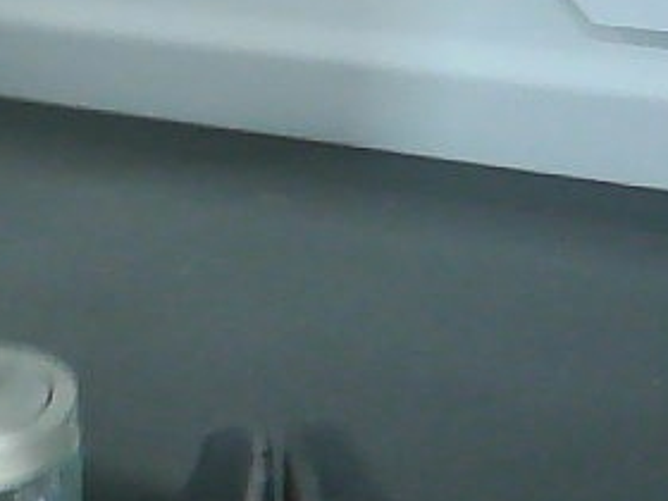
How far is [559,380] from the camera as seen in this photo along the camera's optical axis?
2.136 ft

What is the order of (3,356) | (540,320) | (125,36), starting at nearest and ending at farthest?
(3,356)
(540,320)
(125,36)

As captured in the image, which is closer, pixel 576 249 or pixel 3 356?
pixel 3 356

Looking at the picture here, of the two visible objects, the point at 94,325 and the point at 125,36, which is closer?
the point at 94,325

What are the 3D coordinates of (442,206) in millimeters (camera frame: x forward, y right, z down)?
(891, 81, -34)

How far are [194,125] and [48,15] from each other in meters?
0.169

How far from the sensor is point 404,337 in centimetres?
68.2

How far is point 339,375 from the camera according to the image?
2.084 feet

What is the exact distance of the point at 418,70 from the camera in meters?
0.980

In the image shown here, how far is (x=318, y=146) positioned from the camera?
101.2 cm

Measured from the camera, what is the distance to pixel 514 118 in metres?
0.974

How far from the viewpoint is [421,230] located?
2.761ft

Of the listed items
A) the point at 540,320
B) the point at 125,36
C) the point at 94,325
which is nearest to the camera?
the point at 94,325

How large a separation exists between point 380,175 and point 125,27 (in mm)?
278

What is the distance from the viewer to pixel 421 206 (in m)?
0.888

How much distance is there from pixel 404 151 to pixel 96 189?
27.7 centimetres

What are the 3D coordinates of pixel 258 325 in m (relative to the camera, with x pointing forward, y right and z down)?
(0.685, -0.044, 0.044)

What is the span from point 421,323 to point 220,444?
58.8 centimetres

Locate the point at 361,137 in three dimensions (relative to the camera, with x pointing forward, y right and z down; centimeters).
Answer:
(101.7, 2.4, -9.8)

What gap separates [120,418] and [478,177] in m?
0.466

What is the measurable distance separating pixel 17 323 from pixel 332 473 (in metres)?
0.584

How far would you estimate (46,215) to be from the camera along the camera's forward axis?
82.6cm

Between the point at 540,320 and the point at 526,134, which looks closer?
the point at 540,320
